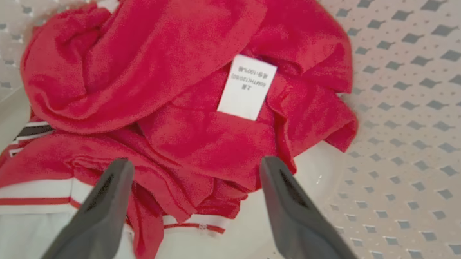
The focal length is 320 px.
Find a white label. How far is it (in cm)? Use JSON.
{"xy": [246, 86], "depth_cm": 17.5}
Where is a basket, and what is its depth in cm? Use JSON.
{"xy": [422, 25], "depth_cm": 13.9}
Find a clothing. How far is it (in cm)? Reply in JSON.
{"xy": [177, 43], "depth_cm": 15.8}
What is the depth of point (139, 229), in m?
0.186
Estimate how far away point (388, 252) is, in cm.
17.7
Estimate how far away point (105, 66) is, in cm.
15.8
